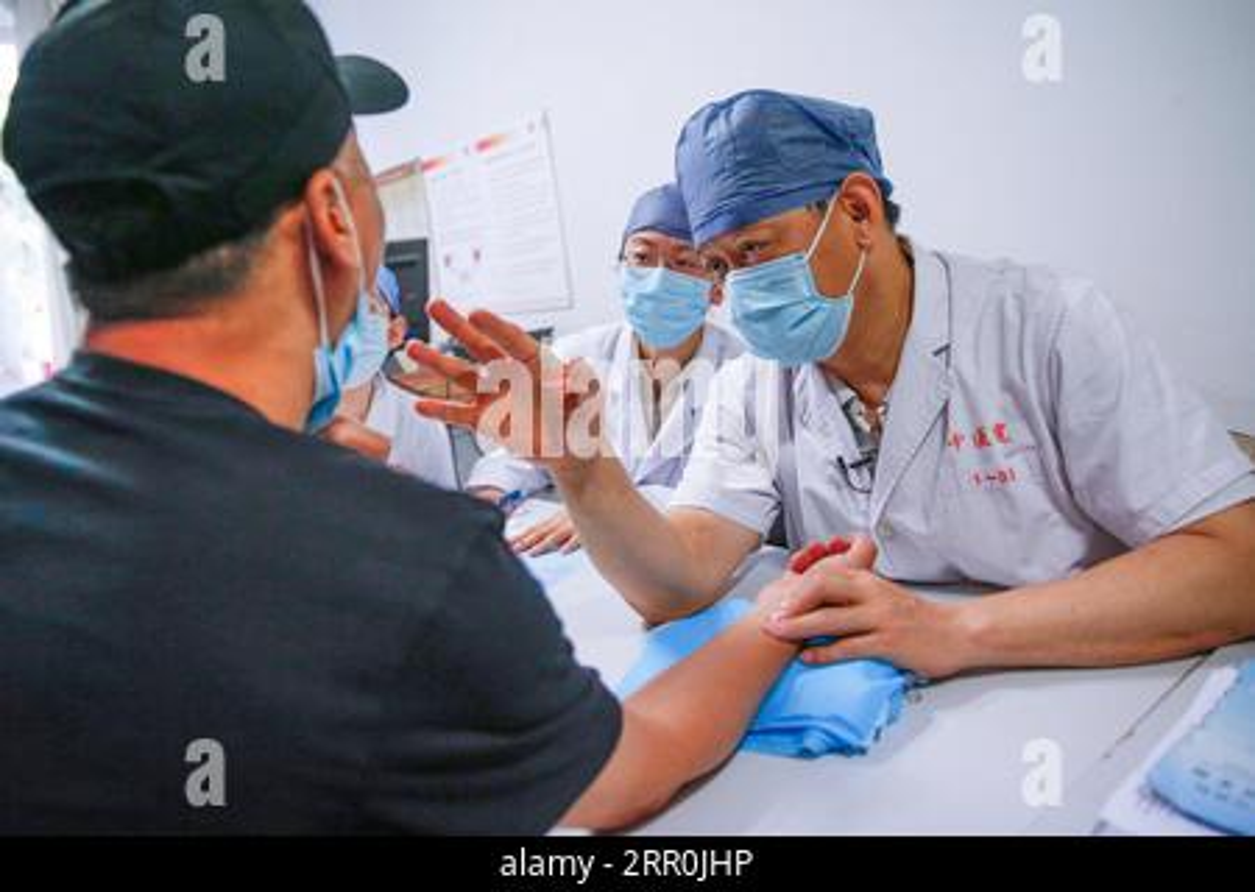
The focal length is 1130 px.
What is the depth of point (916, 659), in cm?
95.8
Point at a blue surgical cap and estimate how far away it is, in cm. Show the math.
Location: (771, 157)
Edges: (679, 179), (874, 132)
Span in the image = sqrt((874 - 679)**2 + (179 - 132)**2) = 201 px
True span ~ 20.9 cm
Distance from the camera = focal length * true span / span in the image = 1130 * 20.9 / 201 = 117.5 cm
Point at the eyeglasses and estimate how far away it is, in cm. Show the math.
Location: (662, 257)
Edges: (623, 252), (704, 266)
Span in the image = sqrt((704 - 623)**2 + (266 - 252)**2) = 82 px
True span ~ 12.9 cm
Distance from the camera = focal length * true span / span in the image = 1130 * 12.9 / 82 = 177.8 cm
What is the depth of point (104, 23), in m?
0.686
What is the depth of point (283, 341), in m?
0.731
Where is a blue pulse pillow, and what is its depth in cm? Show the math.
Location: (793, 698)
Edges: (645, 645), (891, 723)
Span in the image = sqrt((891 - 645)**2 + (723 - 645)**2) = 258 px
True span ~ 20.5 cm
Distance from the camera = focal length * true span / span in the image = 1130 * 20.5 / 258 = 89.8 cm
